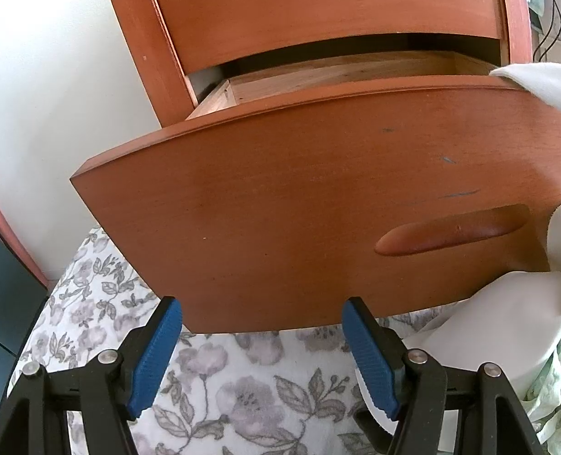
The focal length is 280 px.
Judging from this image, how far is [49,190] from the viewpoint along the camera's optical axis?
0.809 meters

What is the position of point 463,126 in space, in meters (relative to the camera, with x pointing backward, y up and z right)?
(-0.077, 0.035, 0.064)

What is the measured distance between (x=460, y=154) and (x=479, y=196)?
0.026 metres

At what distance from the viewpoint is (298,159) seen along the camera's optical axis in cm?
9.1

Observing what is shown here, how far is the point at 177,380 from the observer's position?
0.933 ft

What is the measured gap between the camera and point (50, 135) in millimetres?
657

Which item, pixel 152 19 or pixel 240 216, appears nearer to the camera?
pixel 240 216

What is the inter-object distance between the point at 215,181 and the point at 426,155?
3.00 inches

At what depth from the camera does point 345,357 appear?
0.885ft

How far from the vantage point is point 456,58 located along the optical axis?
0.964 feet

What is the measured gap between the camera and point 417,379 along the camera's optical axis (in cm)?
6.4

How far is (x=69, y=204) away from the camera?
85.4 centimetres

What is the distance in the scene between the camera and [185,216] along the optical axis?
0.362 ft

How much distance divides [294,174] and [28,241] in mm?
1614

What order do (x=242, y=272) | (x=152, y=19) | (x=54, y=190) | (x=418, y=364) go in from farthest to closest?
(x=54, y=190) → (x=152, y=19) → (x=242, y=272) → (x=418, y=364)

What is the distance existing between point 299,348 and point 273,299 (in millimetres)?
171

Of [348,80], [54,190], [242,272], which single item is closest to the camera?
[242,272]

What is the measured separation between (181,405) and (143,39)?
0.401 meters

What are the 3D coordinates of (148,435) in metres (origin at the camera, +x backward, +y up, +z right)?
(-0.231, -0.243, -0.147)

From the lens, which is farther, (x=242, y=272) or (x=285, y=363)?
(x=285, y=363)

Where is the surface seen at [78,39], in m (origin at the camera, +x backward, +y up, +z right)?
(-0.474, 0.511, -0.529)

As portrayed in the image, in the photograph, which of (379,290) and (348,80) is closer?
(379,290)

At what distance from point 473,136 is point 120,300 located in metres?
0.484
